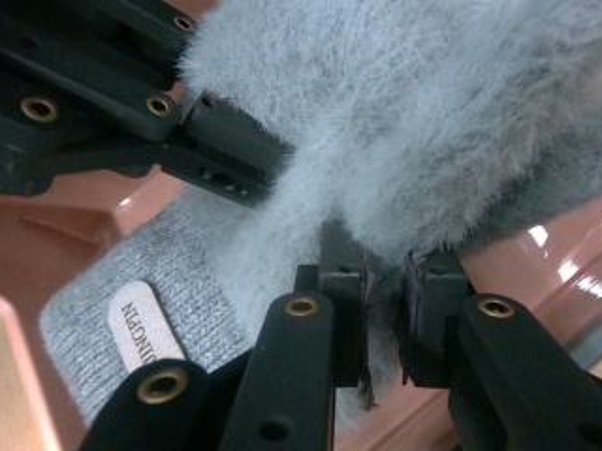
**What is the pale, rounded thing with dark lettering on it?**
A fabric label or patch

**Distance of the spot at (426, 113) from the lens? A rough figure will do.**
The depth is 8 cm.

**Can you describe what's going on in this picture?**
Black mechanical gripper fingers reach in from the left and the bottom towards a soft grey item that is fluffy in some places and knitted in others. The item lies in or on a glossy pinkish-brown surface that looks like a plastic container.

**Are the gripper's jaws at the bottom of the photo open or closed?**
They are slightly open, with a narrow gap between the two fingertips.

